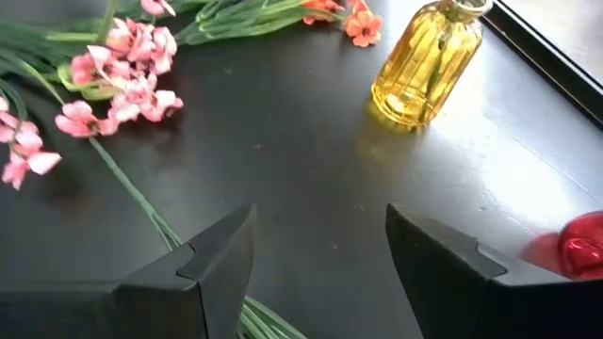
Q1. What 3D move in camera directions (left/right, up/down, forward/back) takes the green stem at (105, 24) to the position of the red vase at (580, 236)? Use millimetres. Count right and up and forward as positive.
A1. 362, -164, -12

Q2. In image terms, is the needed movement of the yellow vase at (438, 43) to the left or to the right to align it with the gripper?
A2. left

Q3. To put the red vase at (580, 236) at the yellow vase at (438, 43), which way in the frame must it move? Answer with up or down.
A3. up

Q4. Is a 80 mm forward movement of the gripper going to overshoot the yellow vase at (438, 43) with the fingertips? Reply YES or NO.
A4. NO

